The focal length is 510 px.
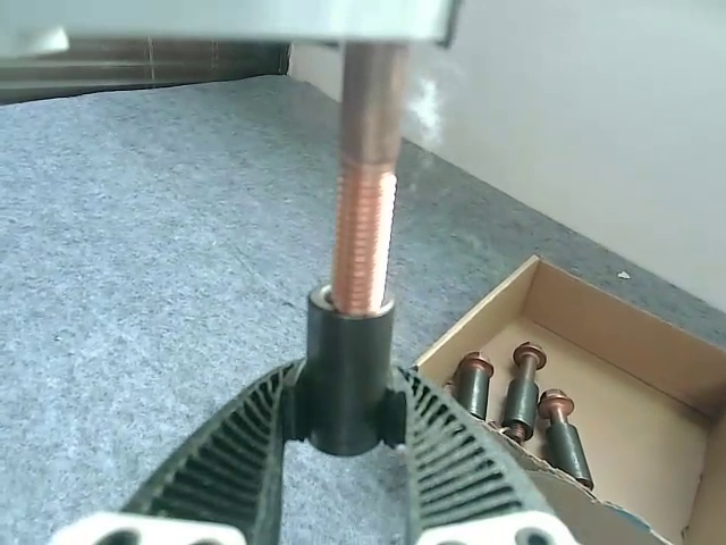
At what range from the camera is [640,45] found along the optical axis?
409mm

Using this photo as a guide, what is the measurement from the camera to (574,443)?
0.275 m

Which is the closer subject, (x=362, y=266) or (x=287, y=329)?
(x=362, y=266)

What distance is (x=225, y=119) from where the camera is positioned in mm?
603

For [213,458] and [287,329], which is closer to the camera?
[213,458]

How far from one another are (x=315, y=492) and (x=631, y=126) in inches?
15.07

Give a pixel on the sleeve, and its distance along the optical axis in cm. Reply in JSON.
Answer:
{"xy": [346, 360], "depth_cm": 10.1}

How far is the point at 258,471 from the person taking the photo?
8.8 centimetres

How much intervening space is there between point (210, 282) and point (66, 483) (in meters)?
0.158

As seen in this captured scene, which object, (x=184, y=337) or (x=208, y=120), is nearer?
(x=184, y=337)

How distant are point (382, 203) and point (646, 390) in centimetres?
31.2

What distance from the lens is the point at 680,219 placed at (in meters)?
0.429

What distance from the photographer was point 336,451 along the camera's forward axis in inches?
4.34

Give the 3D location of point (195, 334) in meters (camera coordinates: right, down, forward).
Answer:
(-0.113, 0.039, 0.320)

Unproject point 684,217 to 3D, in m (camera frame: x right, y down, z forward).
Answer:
(0.255, -0.046, 0.425)

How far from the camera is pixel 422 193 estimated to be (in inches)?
20.74

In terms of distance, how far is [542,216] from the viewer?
51.9 cm

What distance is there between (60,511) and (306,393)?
0.606ft
